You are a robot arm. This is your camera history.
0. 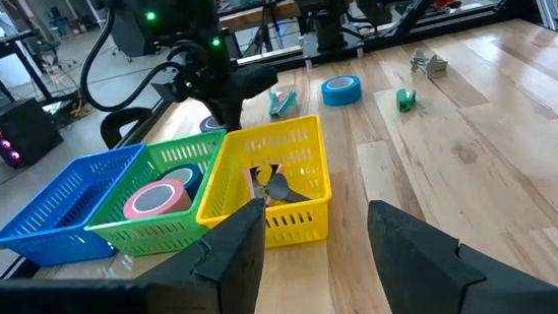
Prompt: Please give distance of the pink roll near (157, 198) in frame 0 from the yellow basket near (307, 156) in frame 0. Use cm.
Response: Roughly 17.1 centimetres

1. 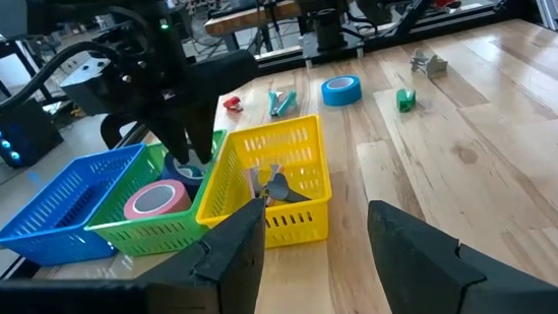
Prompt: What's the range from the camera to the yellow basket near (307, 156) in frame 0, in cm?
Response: Roughly 38.8 centimetres

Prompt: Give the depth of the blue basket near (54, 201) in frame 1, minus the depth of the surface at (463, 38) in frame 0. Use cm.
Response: -20.9 centimetres

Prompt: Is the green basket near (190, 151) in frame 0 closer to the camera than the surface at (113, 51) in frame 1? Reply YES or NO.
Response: NO

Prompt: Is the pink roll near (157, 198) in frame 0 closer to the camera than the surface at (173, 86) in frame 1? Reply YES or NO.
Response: NO

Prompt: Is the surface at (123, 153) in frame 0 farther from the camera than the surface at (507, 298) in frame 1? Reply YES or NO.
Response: YES

